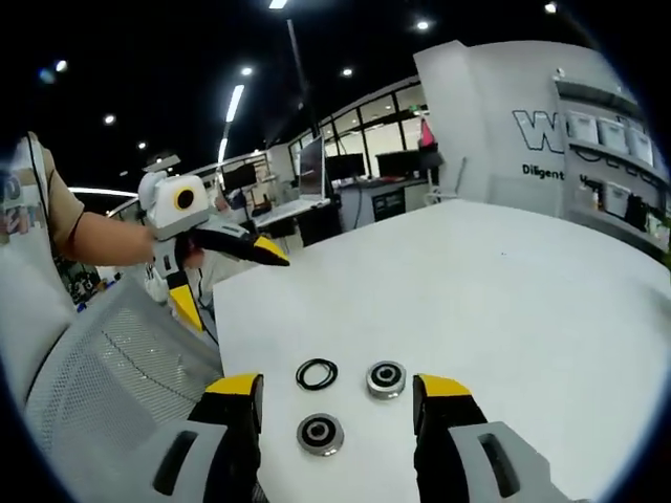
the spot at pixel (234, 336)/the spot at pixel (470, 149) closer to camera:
the spot at pixel (234, 336)
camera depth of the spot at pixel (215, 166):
4.22 metres
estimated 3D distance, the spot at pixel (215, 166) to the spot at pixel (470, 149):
5.02 metres
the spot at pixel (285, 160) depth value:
4.74 metres
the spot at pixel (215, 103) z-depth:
2.26 metres
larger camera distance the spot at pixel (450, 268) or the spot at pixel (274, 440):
the spot at pixel (450, 268)
